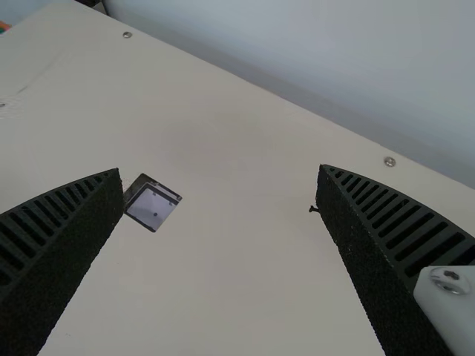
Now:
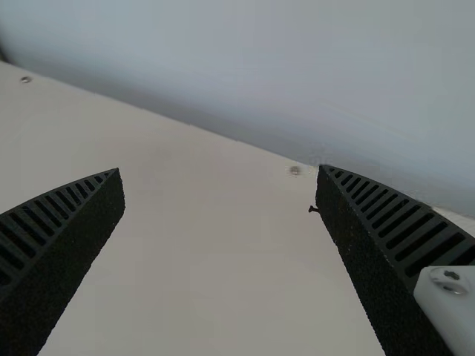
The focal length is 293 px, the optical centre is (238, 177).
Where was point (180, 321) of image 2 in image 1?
[260, 295]
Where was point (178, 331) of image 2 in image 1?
[257, 305]
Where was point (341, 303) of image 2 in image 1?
hidden
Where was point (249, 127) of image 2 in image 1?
[350, 106]
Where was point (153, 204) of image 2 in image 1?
[244, 174]
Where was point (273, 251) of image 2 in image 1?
hidden
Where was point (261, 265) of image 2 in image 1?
hidden
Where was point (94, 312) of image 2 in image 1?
[182, 268]
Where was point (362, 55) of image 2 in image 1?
out of view
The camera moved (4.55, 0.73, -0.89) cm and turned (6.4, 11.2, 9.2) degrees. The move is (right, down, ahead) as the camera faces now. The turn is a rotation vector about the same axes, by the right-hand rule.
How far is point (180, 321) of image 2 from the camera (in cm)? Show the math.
Same point in image 1: (260, 295)
Lens distortion: small
Without the rotation = (260, 295) rotated by (-6.4, -11.2, -9.2) degrees = (225, 334)
Shift in x = 225 - 180 = 45 px
Pixels from centre = 225 - 238 = -13 px
Depth = (focal length × move right - pixels from centre × move ahead) / shift = (293 × 4.55 - (-13) × (-0.89)) / 45 = (1333.15 - 11.57) / 45 = 1321.58 / 45 = 29.4 cm
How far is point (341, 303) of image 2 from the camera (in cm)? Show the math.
Same point in image 1: hidden, so can't triangulate
Depth by eye ≈ 31.1 cm
